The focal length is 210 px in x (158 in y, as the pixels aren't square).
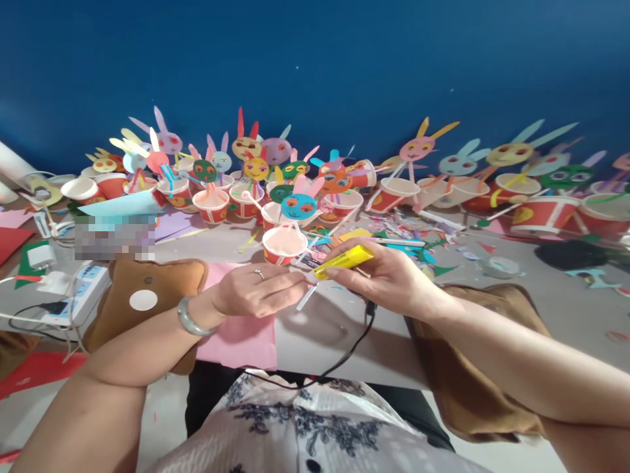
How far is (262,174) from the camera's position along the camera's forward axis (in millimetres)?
401

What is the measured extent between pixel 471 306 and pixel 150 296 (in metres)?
0.361

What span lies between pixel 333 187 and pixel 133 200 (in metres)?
0.398

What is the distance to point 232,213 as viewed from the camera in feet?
1.484

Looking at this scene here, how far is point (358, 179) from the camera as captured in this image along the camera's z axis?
0.491 meters

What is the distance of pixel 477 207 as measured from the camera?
0.655m

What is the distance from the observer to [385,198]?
53.5cm

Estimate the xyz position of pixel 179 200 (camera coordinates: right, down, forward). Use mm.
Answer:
(-289, -109, 395)

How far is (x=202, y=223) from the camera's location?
1.397ft

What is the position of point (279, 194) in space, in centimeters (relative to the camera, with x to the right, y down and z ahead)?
(-6.1, -9.8, 37.1)

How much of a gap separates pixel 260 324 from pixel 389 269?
21.8 cm

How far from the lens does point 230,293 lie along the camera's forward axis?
213mm

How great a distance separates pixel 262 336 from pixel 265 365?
0.146 feet

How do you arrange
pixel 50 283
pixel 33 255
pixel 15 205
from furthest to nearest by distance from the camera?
pixel 15 205 > pixel 33 255 > pixel 50 283

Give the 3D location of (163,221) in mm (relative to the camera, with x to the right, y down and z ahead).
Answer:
(-338, -48, 399)

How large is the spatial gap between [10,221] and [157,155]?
1.486 feet

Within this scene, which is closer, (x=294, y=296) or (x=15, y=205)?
(x=294, y=296)

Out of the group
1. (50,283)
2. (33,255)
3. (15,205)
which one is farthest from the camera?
(15,205)

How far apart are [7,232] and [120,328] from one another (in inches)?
18.03

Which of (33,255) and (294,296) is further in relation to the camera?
(33,255)

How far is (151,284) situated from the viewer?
0.814 feet

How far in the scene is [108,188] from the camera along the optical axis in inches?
13.83
